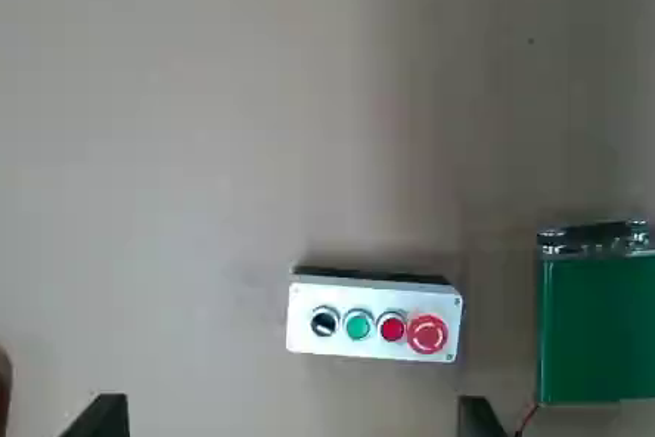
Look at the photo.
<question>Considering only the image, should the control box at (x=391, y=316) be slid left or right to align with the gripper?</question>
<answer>left</answer>
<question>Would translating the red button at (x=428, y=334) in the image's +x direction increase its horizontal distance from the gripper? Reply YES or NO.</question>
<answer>YES</answer>
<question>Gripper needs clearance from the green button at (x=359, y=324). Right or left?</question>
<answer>left</answer>
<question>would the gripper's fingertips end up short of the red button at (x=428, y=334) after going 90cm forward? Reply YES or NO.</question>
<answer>NO</answer>
